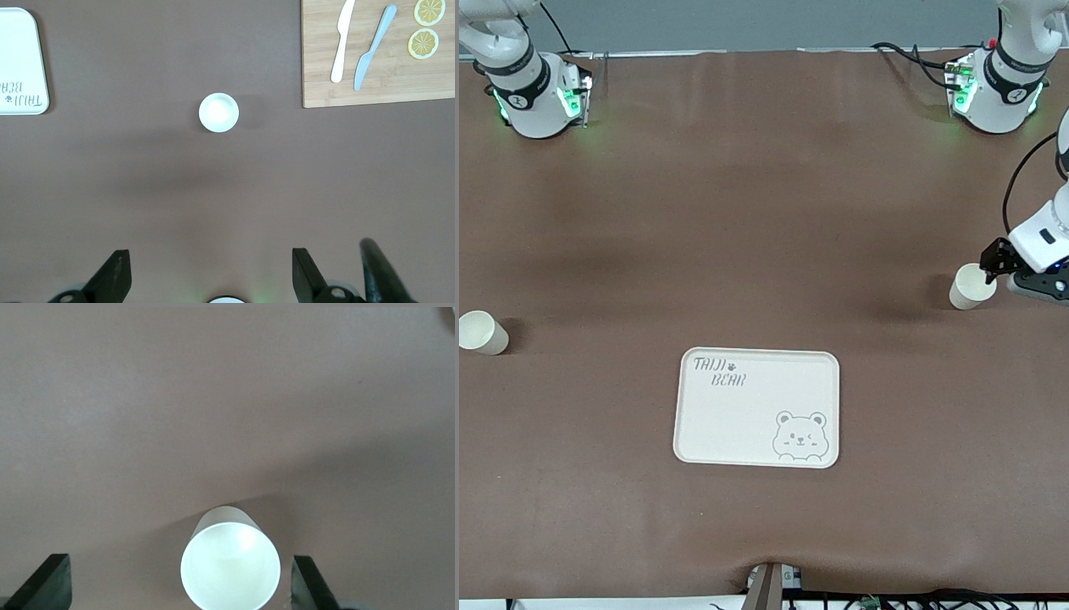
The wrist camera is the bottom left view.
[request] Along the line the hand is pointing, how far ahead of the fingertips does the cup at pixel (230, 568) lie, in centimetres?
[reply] 19.1
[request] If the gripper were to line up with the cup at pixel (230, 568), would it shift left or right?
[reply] right
